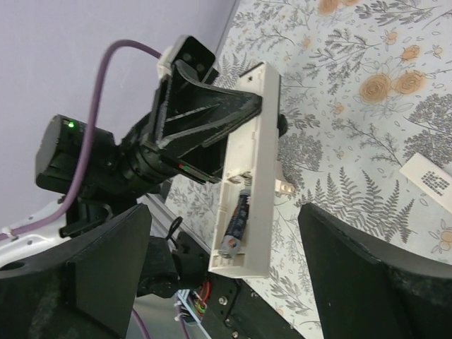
### What is the depth value of the remote control at <250, 159>? (in millimeters) Reply in plain English.
It's roughly 189 millimeters from the lens.

### Operator check: the remote control at <250, 159> left or right of TCP? Reply in plain English.
Confirmed: right.

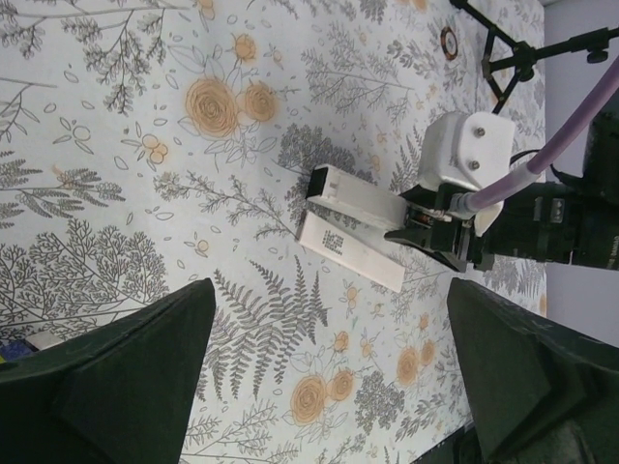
### What is the depth value of the remote at <353, 253>? (in millimeters) Reply in plain English.
It's roughly 384 millimeters from the lens.

### Operator check: the remote at <353, 253> left or right of TCP? Reply in plain English.
Confirmed: right.

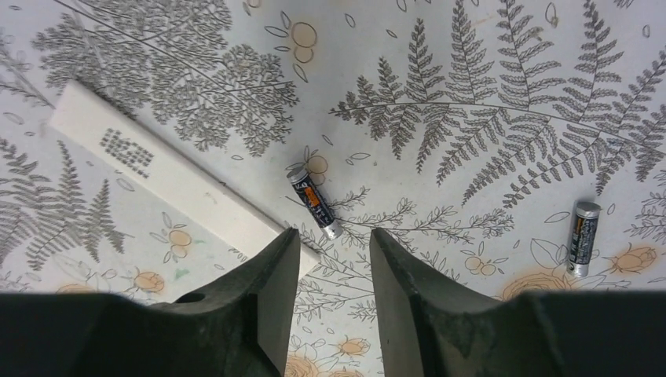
### What is the depth value of the white strip at <169, 182>? (in millimeters) Reply in plain English.
It's roughly 177 millimeters from the lens.

### Operator check: the white strip at <169, 182> left or right of TCP? Reply in plain English.
Confirmed: left.

